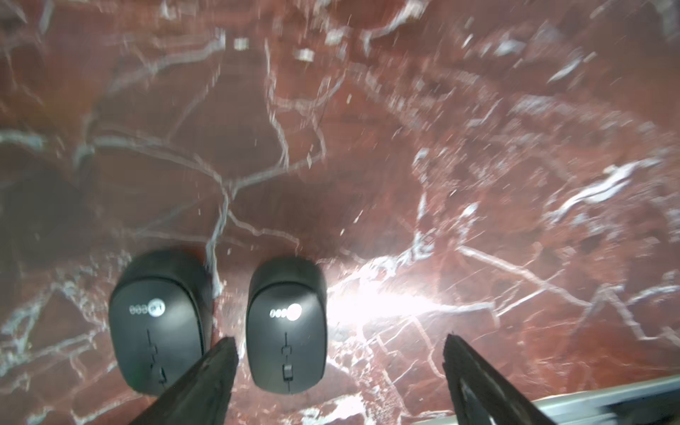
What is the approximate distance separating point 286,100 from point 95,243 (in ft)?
0.576

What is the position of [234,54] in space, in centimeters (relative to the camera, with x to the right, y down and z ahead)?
(-8.2, -11.5, 18.7)

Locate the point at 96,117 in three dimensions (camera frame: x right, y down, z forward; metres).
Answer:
(-0.180, -0.065, 0.176)

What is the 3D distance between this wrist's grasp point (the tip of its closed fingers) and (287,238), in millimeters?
111

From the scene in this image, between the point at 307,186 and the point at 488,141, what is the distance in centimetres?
16.5

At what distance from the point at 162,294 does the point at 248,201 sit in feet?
0.262

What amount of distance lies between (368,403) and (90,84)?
31.9cm

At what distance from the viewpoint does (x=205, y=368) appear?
2.96 inches

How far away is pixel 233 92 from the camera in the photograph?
18.7 cm

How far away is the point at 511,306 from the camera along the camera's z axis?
0.711ft

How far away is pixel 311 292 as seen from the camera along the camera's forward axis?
0.553ft

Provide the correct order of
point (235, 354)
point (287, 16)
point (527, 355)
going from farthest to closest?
point (527, 355)
point (287, 16)
point (235, 354)

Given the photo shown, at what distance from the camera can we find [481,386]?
0.232 ft

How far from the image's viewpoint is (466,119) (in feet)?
0.688

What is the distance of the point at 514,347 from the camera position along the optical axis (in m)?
0.218

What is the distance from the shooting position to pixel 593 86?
0.225 m

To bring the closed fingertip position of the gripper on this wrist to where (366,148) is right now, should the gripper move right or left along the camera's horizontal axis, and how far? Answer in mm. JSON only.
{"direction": "right", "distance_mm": 23}

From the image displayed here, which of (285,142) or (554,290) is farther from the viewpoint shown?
(554,290)

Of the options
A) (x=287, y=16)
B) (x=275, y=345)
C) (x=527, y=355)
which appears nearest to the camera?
(x=275, y=345)

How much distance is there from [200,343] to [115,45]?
21.5 centimetres

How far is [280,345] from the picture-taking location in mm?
170

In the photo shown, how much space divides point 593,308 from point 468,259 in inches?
5.43

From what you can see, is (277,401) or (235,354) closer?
(235,354)

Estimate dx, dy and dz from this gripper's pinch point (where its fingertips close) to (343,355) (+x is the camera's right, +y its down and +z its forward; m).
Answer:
(0.003, 0.063, 0.105)

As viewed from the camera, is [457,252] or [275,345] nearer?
[275,345]

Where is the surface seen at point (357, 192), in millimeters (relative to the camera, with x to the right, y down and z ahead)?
(15, -15, 199)

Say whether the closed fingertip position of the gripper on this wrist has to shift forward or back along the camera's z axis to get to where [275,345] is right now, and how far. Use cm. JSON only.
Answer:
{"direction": "forward", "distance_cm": 7.4}
